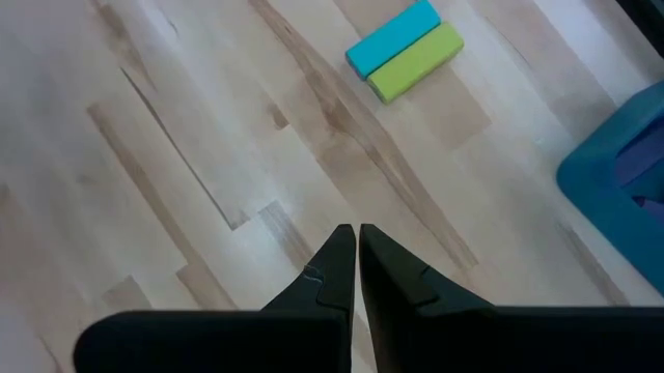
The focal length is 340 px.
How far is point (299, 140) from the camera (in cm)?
27.2
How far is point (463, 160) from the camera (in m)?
0.267
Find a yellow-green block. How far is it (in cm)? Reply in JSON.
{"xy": [397, 76], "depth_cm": 25.8}
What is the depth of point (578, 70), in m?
0.268
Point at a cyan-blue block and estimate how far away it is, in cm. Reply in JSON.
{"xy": [409, 26], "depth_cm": 26.0}
